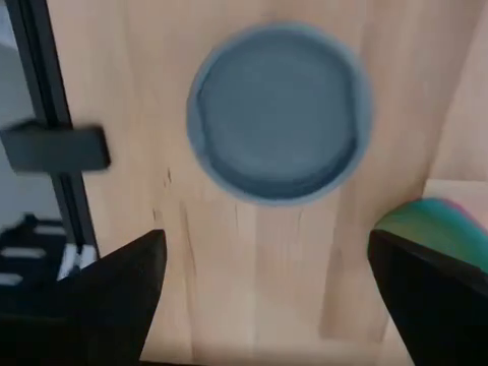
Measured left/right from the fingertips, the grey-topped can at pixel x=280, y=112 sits 0.9 centimetres right.
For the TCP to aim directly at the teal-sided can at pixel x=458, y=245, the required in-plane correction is 8.2 centimetres right and 1.8 centimetres down.
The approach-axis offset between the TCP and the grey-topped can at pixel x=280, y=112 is 7.5 centimetres.
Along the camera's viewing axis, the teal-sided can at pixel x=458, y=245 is 14.0 centimetres out.
